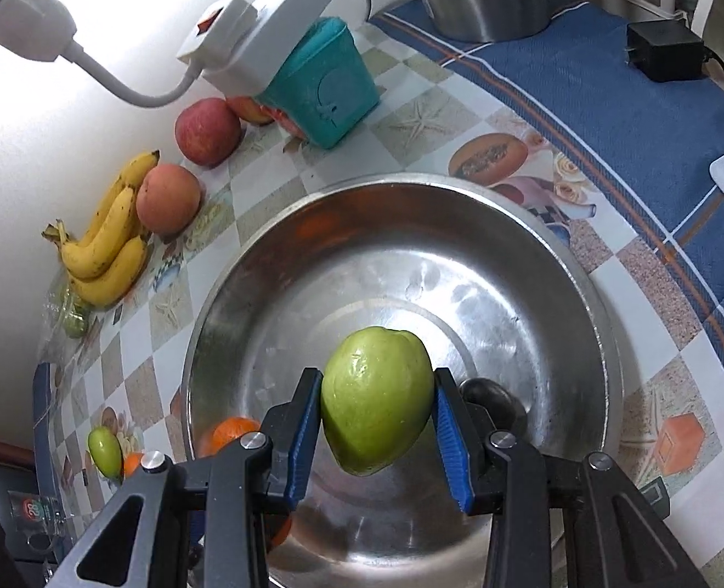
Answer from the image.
In terms of depth, which comes first from the camera: the spot at (108, 391) or the spot at (294, 80)? Answer: The spot at (294, 80)
If I'm looking through this camera, how far away is the spot at (202, 258)? Answer: About 27.4 cm
Find the depth of the spot at (479, 181). Answer: About 18.3 cm
Would the spot at (452, 343) be farther from the viewpoint than the spot at (318, 234)? Return a boolean. Answer: False
Please report the distance between the lens and the spot at (502, 310). Answer: About 15.4 cm
How distant is the spot at (452, 343) from the spot at (318, 234)? Answer: About 10.0 cm
